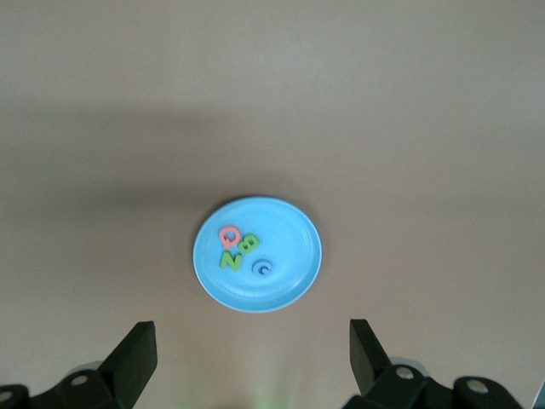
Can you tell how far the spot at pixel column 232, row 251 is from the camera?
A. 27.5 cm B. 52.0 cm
B.
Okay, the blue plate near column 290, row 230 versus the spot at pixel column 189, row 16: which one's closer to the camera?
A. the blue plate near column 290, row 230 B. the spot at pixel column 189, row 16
B.
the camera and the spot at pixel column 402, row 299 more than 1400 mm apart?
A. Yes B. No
B.
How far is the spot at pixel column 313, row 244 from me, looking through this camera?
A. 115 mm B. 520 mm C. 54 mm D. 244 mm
B.
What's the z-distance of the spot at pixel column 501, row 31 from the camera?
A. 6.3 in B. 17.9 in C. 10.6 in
B.
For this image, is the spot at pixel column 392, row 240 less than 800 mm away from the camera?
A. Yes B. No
A.
